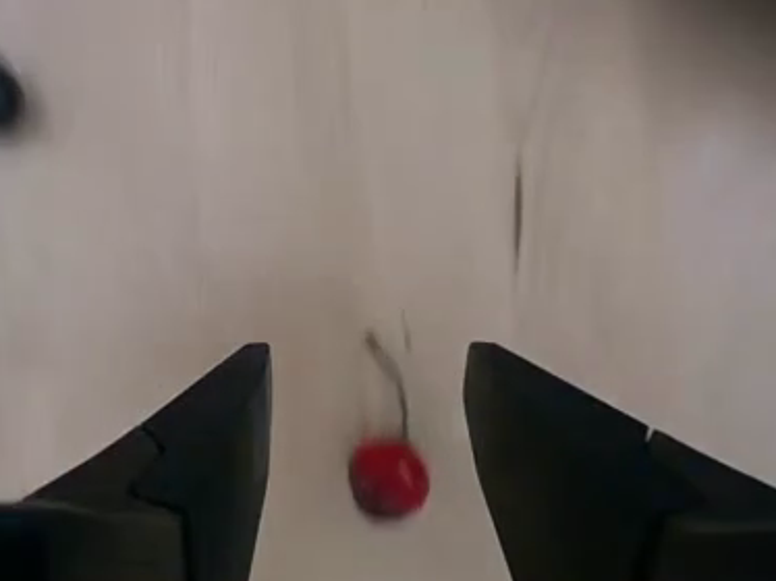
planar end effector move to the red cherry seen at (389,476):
2 cm to the right, 7 cm down
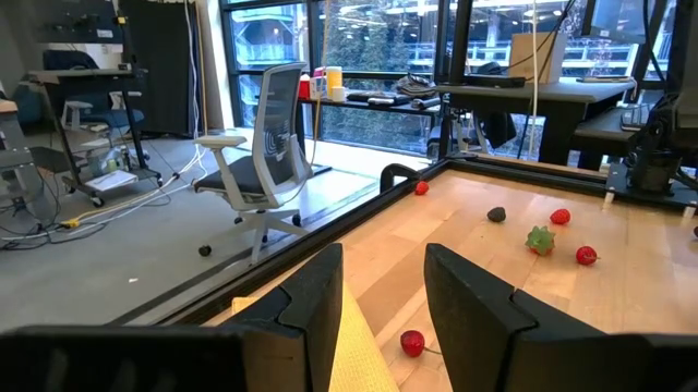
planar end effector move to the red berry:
4 cm to the right, 17 cm down
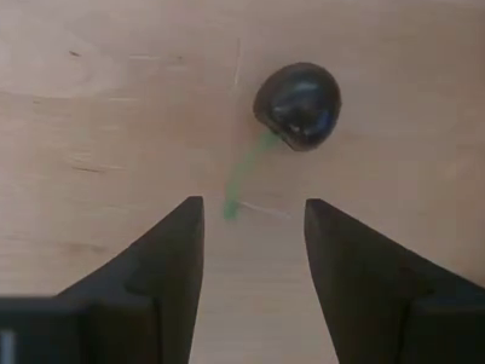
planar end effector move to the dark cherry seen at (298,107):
1 cm to the right, 3 cm up
